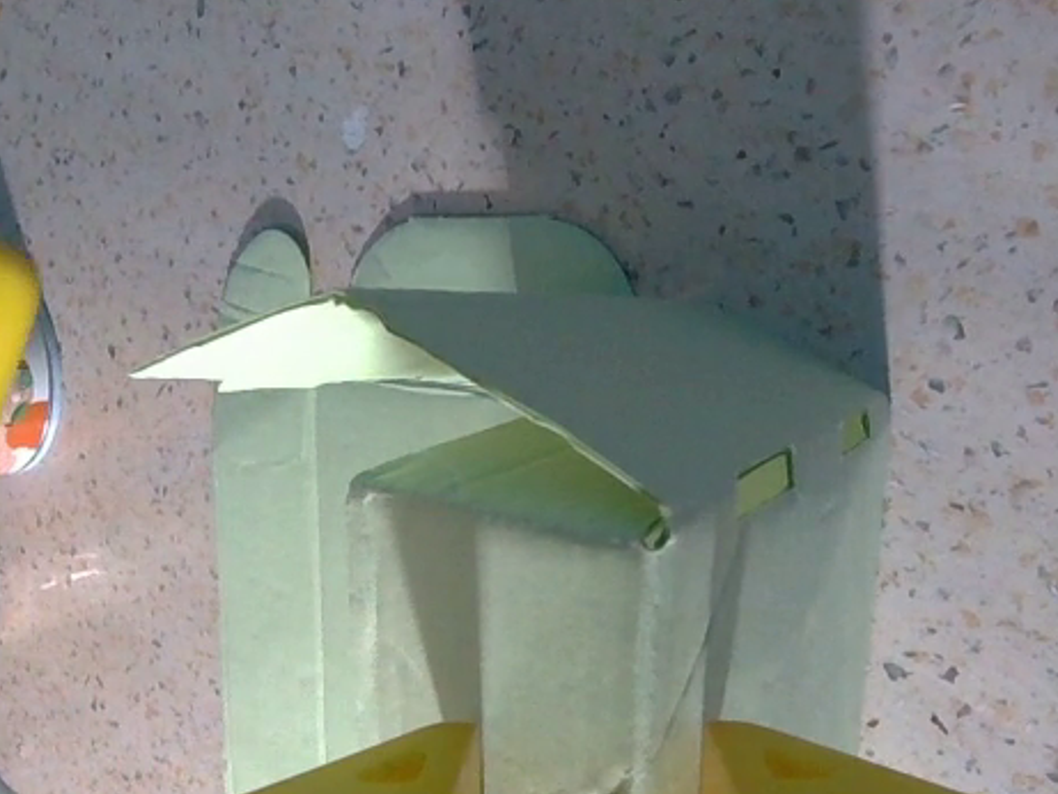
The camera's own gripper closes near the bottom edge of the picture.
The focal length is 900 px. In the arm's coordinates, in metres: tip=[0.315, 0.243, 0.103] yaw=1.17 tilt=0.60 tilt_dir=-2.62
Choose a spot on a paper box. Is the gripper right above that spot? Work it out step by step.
Paper box: at (533, 368)
Going straight down, the gripper lands at: (592, 767)
Error right in the image ≈ -0.012 m
Error up in the image ≈ 0.042 m
Image right, in the arm's axes = (cos(yaw), sin(yaw)) = (cos(1.17), sin(1.17)) = (0.390, 0.921)
Image up, in the arm's axes = (-sin(yaw), cos(yaw)) = (-0.921, 0.390)
Move = error right · image right + error up · image up = -0.012 · (0.390, 0.921) + 0.042 · (-0.921, 0.390) = (-0.043, 0.005) m
New position = tip + move = (0.315, 0.243) + (-0.043, 0.005) = (0.272, 0.248) m
Distance to move = √((-0.043)² + 0.005²) = 0.043 m
Lined up (within 0.02 m)? 0.043 ≥ 0.02, so no
